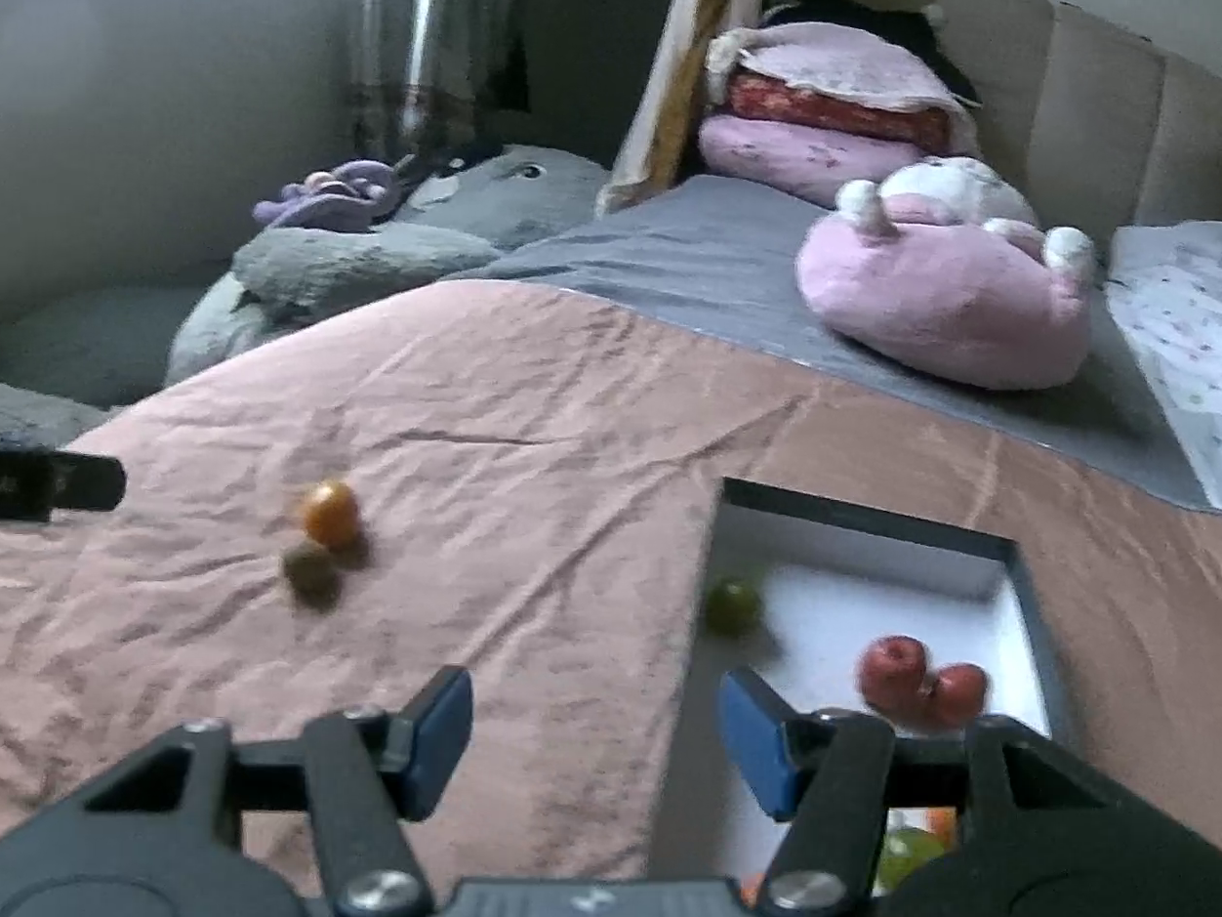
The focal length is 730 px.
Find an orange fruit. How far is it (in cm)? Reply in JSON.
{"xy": [327, 515], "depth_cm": 36.2}
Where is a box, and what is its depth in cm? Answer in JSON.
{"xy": [847, 576], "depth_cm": 38.6}
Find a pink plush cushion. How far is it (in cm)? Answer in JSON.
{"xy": [956, 303], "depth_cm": 56.2}
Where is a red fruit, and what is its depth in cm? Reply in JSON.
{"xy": [890, 673], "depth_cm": 30.0}
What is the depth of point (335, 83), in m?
1.350
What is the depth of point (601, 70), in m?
1.713
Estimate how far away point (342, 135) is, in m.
1.431
